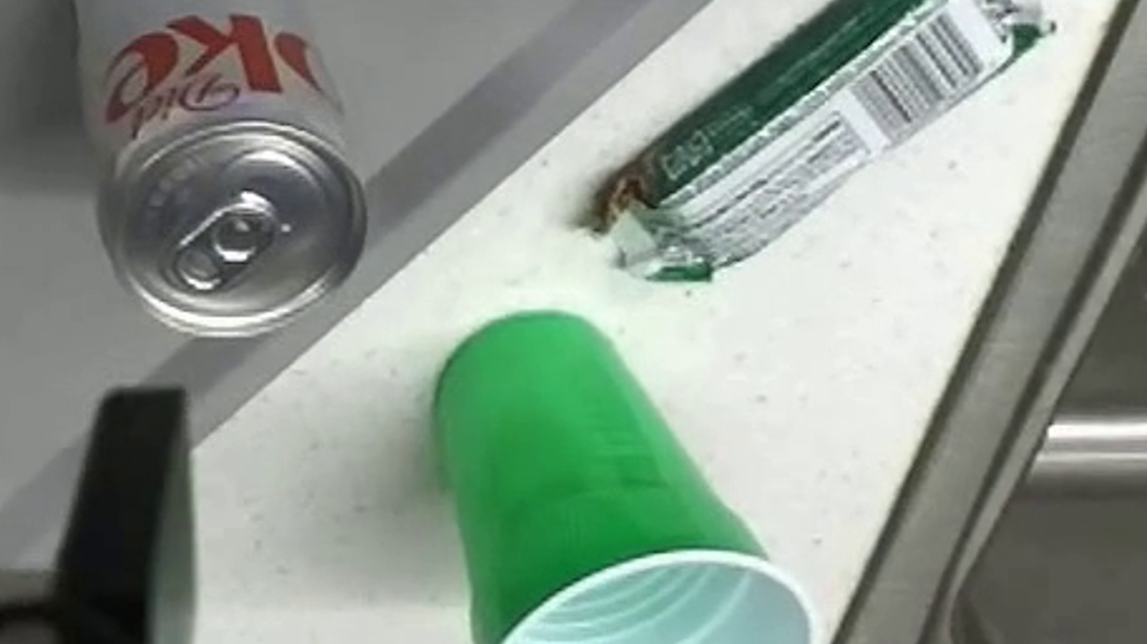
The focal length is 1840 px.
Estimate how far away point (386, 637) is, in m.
0.62
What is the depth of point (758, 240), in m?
0.52
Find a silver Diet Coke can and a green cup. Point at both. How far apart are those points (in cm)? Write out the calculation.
Silver Diet Coke can: at (207, 94), depth ≈ 37.3 cm
Green cup: at (642, 627), depth ≈ 52.8 cm
Offset in the image plane ≈ 18.1 cm
Depth offset = 52.8 - 37.3 = 15.5 cm
Straight-line distance = √(offset in the image plane² + depth offset²) = √(18.1² + 15.5²) = 23.8 cm
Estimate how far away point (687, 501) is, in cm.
47.4
